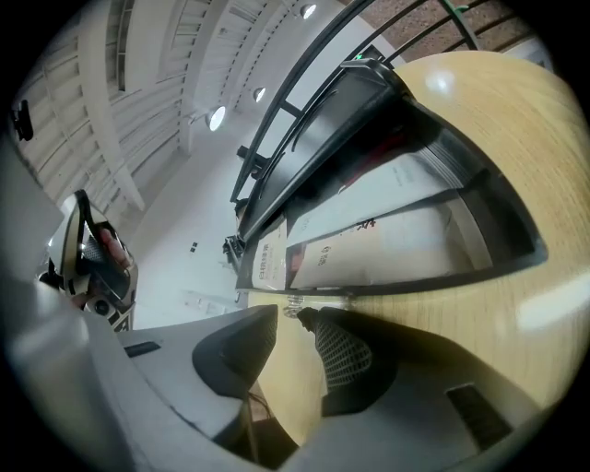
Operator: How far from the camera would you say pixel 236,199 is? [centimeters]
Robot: 220.0
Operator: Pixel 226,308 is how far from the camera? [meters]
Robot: 2.898
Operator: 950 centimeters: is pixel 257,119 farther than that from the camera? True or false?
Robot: False
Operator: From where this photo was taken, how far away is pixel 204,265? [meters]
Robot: 2.993
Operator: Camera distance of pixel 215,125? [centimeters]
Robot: 243.0
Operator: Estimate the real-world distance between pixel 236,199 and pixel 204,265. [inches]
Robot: 75.9
